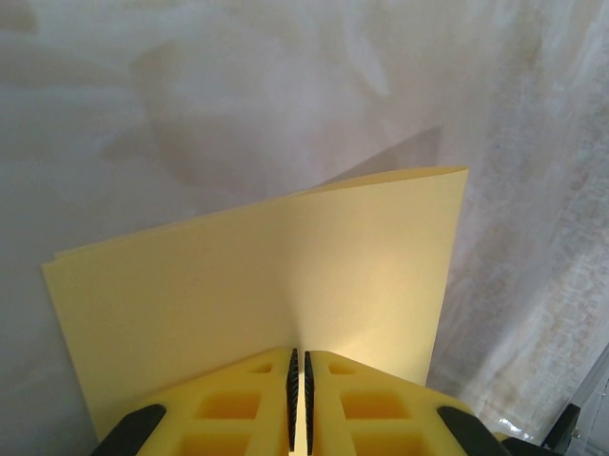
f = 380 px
### How far does the camera sit from the sheet at (285,275), in mm? No need to be exact.
Looks like 84 mm.

### How far does the camera sit from pixel (245,195), in mm? No need to be exact.
Looks like 73 mm.

### How far does the camera sit from pixel (410,266), in mm? No need to be exact.
Looks like 115 mm.

